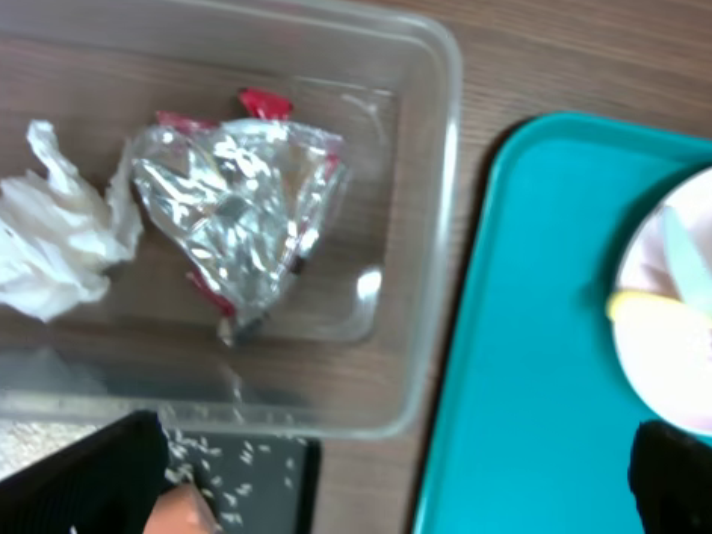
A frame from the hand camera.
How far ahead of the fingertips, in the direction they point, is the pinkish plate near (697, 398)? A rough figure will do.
About 20 cm.

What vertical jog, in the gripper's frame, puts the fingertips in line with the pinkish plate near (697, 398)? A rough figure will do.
Down 16 cm.

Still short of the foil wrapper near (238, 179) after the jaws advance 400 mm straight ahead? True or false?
False.

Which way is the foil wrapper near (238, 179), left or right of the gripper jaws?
Left.

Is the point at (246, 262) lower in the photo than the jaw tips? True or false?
False.

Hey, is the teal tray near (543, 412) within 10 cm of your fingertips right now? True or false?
False.

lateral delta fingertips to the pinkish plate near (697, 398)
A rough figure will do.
Right 21 cm.

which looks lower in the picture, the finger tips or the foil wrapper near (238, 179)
The finger tips.

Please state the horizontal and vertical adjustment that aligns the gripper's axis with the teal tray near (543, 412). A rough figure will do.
Right 10 cm; down 17 cm.

